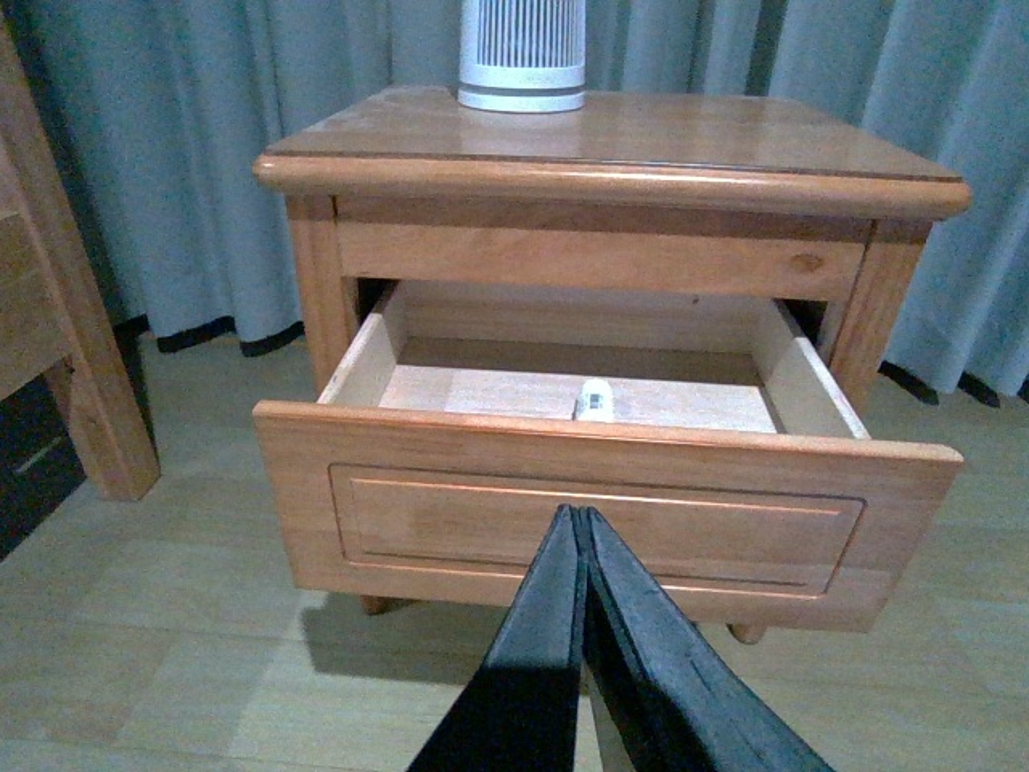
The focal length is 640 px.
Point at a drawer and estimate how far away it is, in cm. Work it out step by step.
Pixel: (423, 478)
Edge pixels: (258, 423), (953, 475)
Size in the image = √((953 - 258)² + (475 - 423)²) = 697 px
Physical size ≈ 36.2 cm
Depth = focal length · physical size / size in the image = 640 · 36.2 / 697 = 33.2 cm
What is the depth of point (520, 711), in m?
0.061
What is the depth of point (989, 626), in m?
0.700
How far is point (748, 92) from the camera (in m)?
0.843
